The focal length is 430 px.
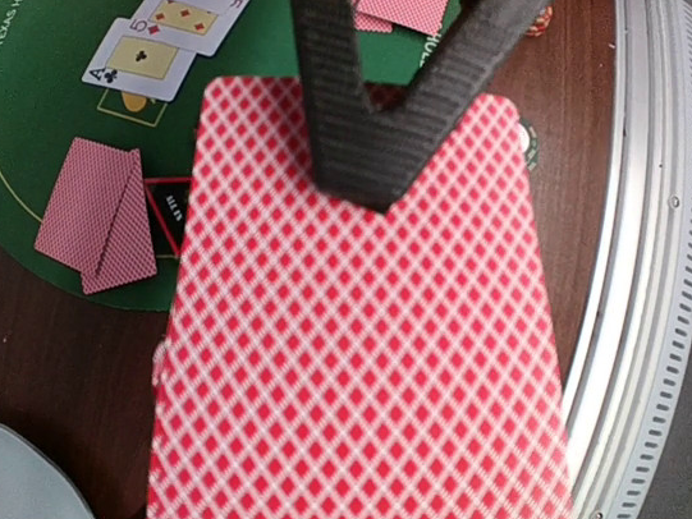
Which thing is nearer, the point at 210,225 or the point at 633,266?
the point at 210,225

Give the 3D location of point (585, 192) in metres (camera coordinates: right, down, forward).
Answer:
(0.186, -0.052, 0.297)

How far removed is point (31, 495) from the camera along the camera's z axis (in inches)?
9.15

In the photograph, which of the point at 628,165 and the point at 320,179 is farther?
the point at 628,165

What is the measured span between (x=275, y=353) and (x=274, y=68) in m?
0.273

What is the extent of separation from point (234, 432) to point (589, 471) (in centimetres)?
33.0

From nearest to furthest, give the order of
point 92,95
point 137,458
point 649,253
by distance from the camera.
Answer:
point 137,458 → point 92,95 → point 649,253

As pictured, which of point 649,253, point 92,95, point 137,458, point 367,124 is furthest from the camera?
point 649,253

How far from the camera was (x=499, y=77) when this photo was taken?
11.87 inches

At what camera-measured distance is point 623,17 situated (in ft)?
1.062

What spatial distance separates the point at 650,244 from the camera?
295mm

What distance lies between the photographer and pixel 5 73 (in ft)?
0.885

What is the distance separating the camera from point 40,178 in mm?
264

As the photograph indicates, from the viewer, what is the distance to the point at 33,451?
0.222 metres

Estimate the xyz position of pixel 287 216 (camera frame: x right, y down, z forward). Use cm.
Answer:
(-1.0, -0.7, 6.9)

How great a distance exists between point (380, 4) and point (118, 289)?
28.0cm

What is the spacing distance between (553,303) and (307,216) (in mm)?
269

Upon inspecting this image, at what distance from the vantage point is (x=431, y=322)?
64mm

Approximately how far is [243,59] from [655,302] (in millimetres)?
374

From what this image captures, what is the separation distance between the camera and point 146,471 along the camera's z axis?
25.3 cm

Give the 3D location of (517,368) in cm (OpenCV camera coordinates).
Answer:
(2.7, 1.7, 6.1)

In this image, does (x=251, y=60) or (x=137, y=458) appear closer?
(x=137, y=458)

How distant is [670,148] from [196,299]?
415 mm
